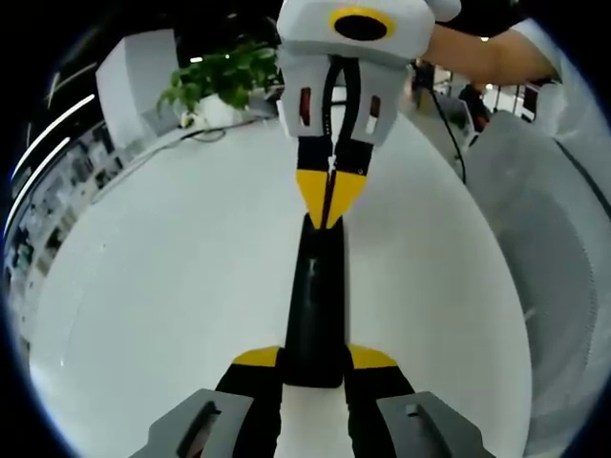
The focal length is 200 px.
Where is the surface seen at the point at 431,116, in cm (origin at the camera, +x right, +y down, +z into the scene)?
(158.1, -177.1, 202.2)

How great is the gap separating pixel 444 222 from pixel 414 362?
15.7cm

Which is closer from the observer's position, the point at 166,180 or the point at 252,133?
the point at 166,180

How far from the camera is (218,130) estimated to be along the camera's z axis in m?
0.536

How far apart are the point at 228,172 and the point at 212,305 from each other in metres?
0.239

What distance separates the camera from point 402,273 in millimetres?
162

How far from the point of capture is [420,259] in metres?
0.170

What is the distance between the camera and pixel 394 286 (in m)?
0.155

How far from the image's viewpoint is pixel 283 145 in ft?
1.172

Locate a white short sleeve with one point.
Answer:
(539,48)

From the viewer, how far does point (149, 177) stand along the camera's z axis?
0.369m

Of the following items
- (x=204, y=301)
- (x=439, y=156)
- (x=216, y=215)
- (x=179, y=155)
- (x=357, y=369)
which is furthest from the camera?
(x=179, y=155)

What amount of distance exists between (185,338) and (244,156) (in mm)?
322

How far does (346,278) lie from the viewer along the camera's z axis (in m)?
0.164

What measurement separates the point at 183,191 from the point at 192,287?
209 mm

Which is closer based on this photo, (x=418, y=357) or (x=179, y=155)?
(x=418, y=357)

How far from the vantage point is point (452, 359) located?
4.30 inches

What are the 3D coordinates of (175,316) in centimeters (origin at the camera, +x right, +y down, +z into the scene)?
(-12.9, 6.4, 14.4)
